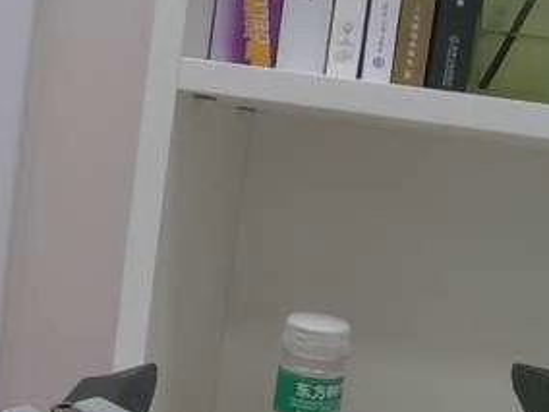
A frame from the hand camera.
How far away from the viewer does the surface at (478, 269) sit? Roughly is fine. -> 64 cm
So how far away from us is the surface at (354, 277) in this picture? Roughly is fine. -> 65 cm
Find out if the surface at (244, 397) is farther than 100 cm from the camera -> no
which one closer to camera, the green-capped bottle at (312, 374) or the surface at (82, 310)? -> the green-capped bottle at (312, 374)
